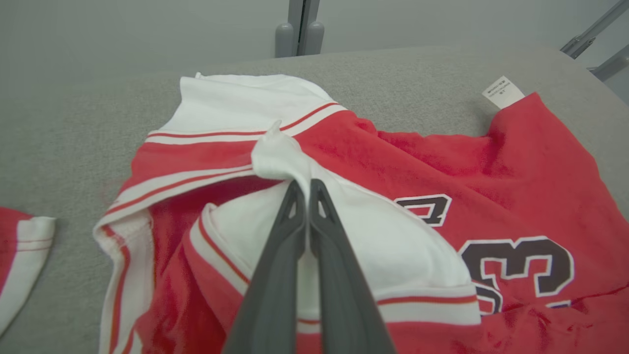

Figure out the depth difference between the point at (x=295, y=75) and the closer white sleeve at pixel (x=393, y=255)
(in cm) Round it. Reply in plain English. The camera's distance to the point at (x=295, y=75) is greater than its distance to the white sleeve at pixel (x=393, y=255) by 14 centimetres.
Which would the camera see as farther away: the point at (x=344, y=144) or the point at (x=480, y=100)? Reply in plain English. Seen from the camera, of the point at (x=344, y=144) and the point at (x=480, y=100) the further one is the point at (x=480, y=100).
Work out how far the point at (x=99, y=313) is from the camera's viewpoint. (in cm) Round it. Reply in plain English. The point at (x=99, y=313) is at a depth of 13 centimetres.
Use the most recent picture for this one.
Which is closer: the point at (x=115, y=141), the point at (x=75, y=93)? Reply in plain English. Measured from the camera, the closer of the point at (x=115, y=141) and the point at (x=75, y=93) is the point at (x=115, y=141).
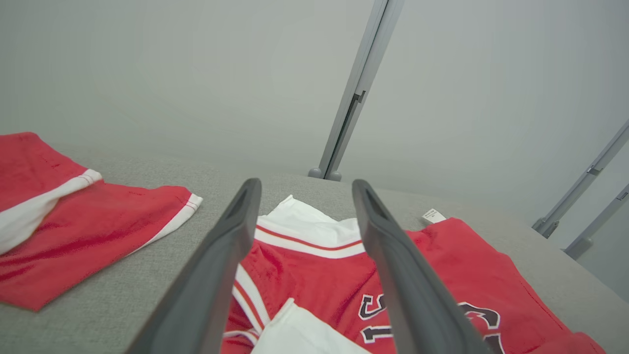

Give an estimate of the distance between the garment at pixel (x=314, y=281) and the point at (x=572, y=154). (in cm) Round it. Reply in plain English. Taking depth into account, the garment at pixel (x=314, y=281) and the point at (x=572, y=154) are 121 centimetres apart.
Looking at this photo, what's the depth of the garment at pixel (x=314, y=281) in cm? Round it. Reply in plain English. Seen from the camera, the garment at pixel (x=314, y=281) lies at a depth of 22 centimetres.
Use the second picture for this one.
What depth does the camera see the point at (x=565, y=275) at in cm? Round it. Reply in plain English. From the lens, the point at (x=565, y=275) is about 41 centimetres away.
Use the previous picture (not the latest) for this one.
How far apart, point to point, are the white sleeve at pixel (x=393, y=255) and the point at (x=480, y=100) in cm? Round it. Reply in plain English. The white sleeve at pixel (x=393, y=255) and the point at (x=480, y=100) sit about 25 centimetres from each other.
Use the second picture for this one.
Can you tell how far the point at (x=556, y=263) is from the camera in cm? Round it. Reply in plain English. The estimated depth of the point at (x=556, y=263) from the camera is 43 centimetres.
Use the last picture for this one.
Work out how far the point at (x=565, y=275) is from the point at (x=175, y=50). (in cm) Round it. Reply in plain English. A straight line from the point at (x=565, y=275) to the point at (x=175, y=50) would be 91 centimetres long.
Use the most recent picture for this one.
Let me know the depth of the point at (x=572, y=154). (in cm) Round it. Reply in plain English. Looking through the camera, the point at (x=572, y=154) is about 88 centimetres away.
